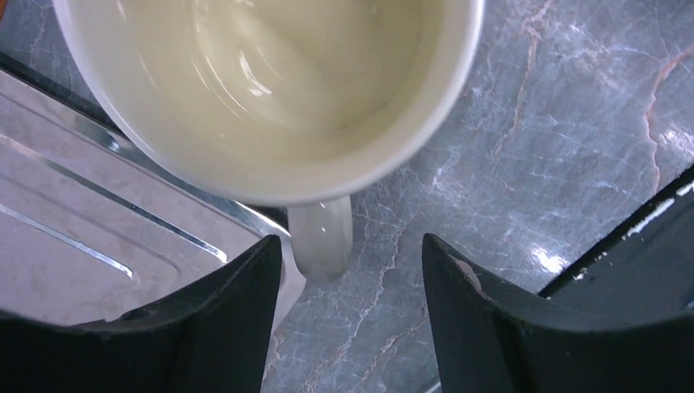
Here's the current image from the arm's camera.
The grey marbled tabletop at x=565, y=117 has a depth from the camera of 172 mm.
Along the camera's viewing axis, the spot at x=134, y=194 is 205 mm out.
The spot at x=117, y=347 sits 47 mm from the camera.
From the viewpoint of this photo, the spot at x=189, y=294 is 89 mm away.
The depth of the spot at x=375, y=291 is 220 mm.
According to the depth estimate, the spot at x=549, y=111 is 171 mm from the camera.
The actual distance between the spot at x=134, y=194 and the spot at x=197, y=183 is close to 139 mm.
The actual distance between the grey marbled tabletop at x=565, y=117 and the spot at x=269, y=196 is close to 152 mm.
